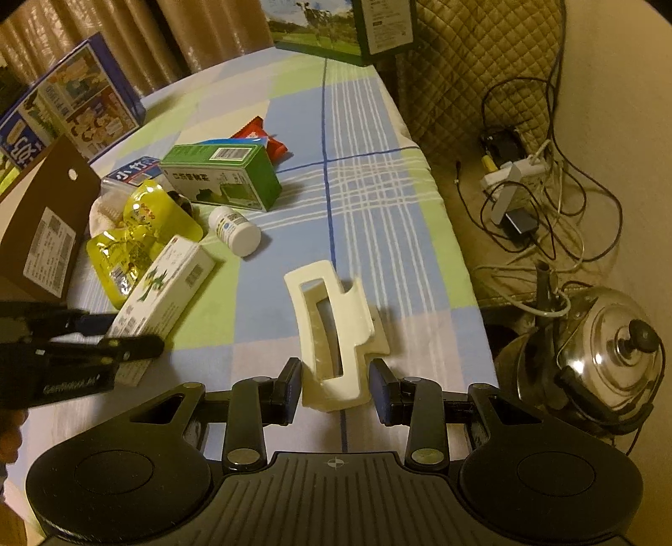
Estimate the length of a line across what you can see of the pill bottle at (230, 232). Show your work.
True size ≈ 2.5 cm
Opposite edges: (222, 241), (245, 218)
Apparent size = sqrt((245 - 222)^2 + (241 - 218)^2) = 33 px
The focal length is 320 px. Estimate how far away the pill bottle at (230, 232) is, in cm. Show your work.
Depth = focal length * true size / apparent size = 320 * 2.5 / 33 = 24.2 cm
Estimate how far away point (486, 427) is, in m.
0.065
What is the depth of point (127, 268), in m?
0.245
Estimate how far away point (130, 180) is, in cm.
25.0
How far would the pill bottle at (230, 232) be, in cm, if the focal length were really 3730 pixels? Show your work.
Depth = focal length * true size / apparent size = 3730 * 2.5 / 33 = 282.6 cm
